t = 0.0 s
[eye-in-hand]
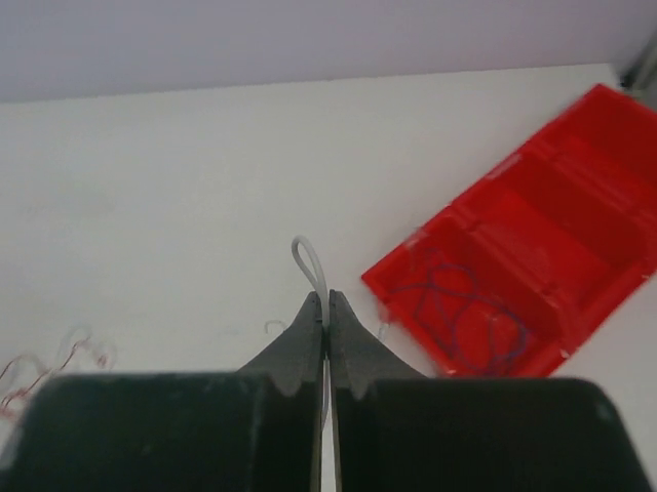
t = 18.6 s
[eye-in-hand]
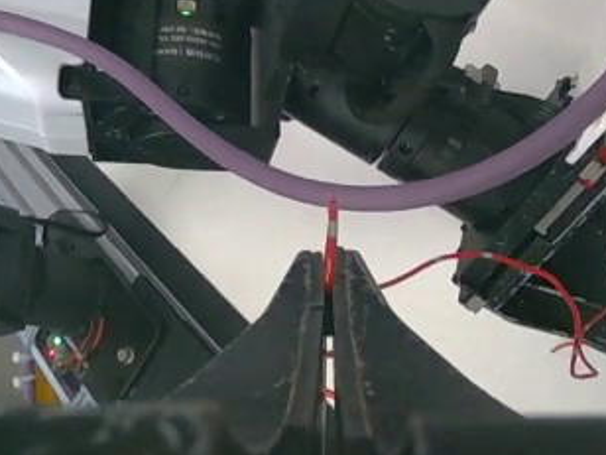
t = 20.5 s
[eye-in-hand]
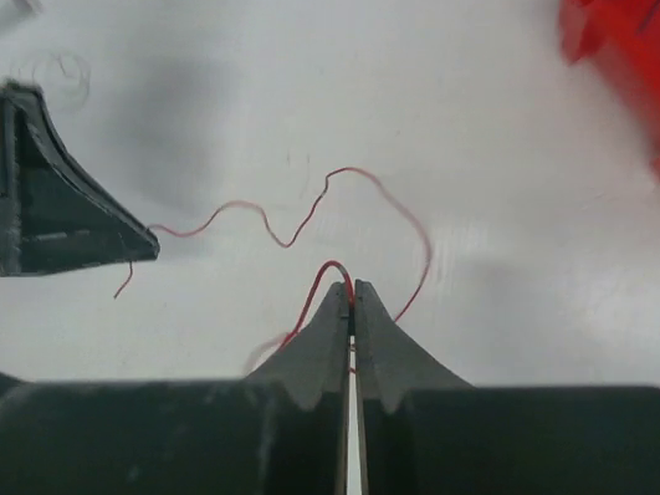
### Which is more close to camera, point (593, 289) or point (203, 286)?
point (593, 289)

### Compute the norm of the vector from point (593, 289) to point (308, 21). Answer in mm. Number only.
272

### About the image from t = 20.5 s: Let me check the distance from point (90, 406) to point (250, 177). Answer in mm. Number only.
350

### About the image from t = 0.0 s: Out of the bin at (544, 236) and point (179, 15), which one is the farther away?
point (179, 15)

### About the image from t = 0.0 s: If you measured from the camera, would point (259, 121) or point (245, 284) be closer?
point (245, 284)

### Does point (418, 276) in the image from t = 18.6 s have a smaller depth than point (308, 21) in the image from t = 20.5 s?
No

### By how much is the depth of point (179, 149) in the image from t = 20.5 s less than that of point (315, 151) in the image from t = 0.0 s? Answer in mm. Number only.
157

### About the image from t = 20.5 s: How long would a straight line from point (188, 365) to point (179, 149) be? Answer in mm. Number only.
173

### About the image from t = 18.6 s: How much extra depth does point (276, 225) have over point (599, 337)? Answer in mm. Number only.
185

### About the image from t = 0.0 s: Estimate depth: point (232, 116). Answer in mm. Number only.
610

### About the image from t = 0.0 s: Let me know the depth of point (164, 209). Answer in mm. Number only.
549

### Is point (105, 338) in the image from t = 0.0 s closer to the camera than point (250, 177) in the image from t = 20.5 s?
No

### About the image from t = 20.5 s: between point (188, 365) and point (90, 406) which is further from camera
point (188, 365)

